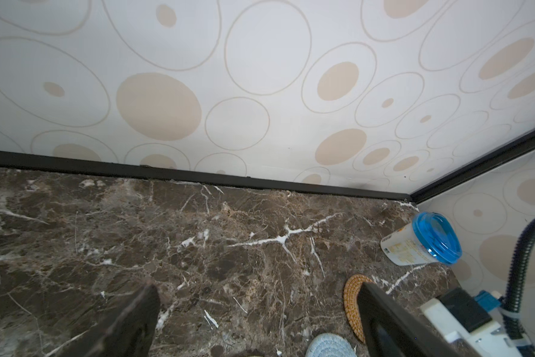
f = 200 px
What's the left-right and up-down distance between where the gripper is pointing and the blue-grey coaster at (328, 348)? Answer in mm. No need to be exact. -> 103 mm to the right; 254 mm down
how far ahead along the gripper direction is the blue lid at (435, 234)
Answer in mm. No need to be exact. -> 231 mm
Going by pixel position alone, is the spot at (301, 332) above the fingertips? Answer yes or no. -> no
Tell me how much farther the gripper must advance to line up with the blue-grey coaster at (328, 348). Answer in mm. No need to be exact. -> 100 mm
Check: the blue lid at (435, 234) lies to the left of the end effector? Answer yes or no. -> no
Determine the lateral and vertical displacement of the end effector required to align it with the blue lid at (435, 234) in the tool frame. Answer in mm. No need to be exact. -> 329 mm to the right; 165 mm down
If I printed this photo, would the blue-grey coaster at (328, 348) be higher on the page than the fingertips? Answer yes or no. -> no
